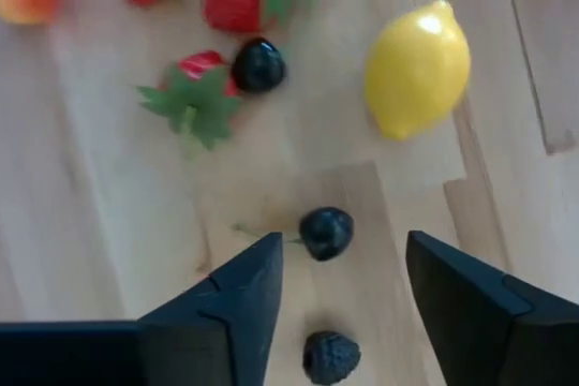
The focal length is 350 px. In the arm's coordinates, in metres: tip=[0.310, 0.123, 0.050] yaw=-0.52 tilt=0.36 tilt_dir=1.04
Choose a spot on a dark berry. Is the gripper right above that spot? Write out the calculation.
Dark berry: at (327, 232)
Spot straight below the gripper: (343, 234)
Gap right in the picture ≈ -0.008 m
Gap up in the picture ≈ 0.001 m
Picture right, in the arm's axes = (cos(yaw), sin(yaw)) = (cos(-0.52), sin(-0.52)) = (0.868, -0.497)
Picture up, in the arm's axes = (-sin(yaw), cos(yaw)) = (0.497, 0.868)
Move = gap right * picture right + gap up * picture up = -0.008 * (0.868, -0.497) + 0.001 * (0.497, 0.868) = (-0.006, 0.005) m
Goal = tip + move = (0.310, 0.123) + (-0.006, 0.005) = (0.304, 0.128) m
Length of the move = sqrt((-0.006)^2 + 0.005^2) = 0.008 m
Lined up (within 0.02 m)? 0.008 < 0.02, so yes
